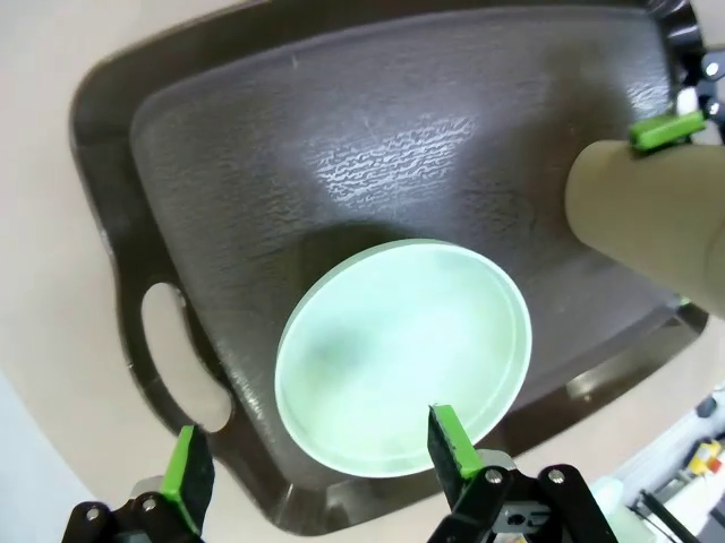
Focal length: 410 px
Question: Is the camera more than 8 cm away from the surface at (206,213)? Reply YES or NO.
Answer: YES

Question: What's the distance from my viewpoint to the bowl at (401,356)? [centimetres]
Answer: approx. 20.6 cm

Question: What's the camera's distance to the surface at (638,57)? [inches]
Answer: approx. 7.5 in

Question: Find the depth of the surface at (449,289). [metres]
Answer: approx. 0.194 m

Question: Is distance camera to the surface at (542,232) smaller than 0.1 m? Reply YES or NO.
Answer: NO

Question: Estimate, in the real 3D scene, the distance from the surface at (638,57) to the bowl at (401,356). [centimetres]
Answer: approx. 24.4 cm

